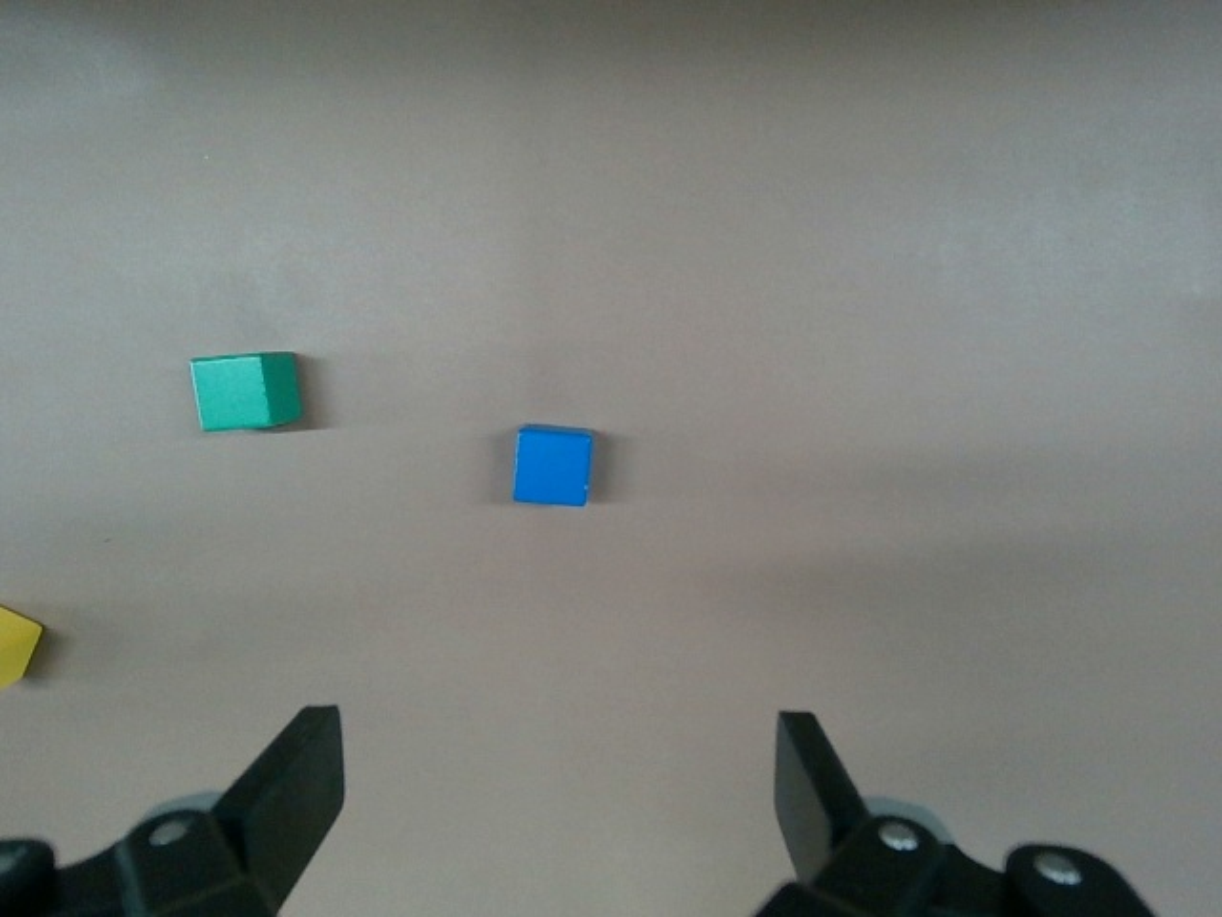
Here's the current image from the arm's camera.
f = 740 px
What's the minimum gripper opening that fits around the blue block @ (550, 467)? No need to be exact. Don't use digits. Five centimetres
How far into the scene is the green cube @ (245, 394), counting from the camera? No need to be exact. Don't use digits. Fifty centimetres
